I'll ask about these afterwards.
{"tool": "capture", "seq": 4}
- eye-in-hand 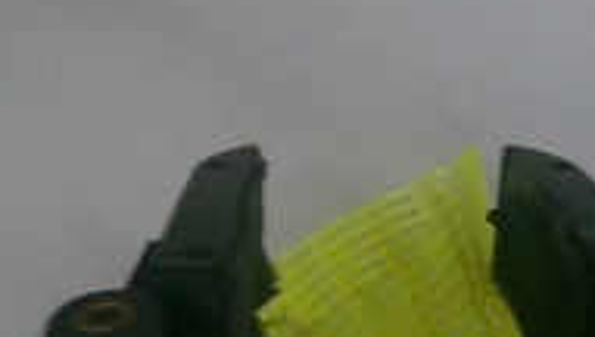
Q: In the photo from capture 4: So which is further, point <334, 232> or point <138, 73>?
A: point <138, 73>
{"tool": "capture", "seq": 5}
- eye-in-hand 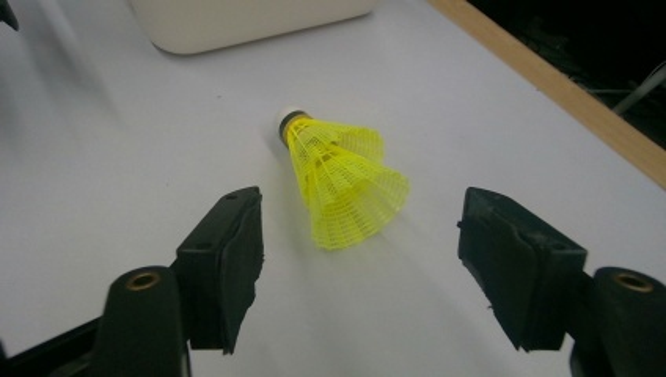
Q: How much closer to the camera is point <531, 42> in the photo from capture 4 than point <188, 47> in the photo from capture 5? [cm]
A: 11.4
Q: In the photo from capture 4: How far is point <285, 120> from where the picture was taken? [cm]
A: 15.6
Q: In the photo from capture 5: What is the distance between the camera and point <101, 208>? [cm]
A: 20.6
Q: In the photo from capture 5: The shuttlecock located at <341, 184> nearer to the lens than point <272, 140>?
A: Yes.
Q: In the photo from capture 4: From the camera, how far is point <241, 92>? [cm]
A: 15.7
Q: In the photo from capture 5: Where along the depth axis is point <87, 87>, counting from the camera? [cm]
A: 25.4
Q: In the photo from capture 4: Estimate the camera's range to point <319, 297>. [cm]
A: 10.7
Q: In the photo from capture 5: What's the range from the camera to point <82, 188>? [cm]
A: 21.1
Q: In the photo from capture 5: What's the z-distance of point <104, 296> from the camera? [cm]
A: 18.1
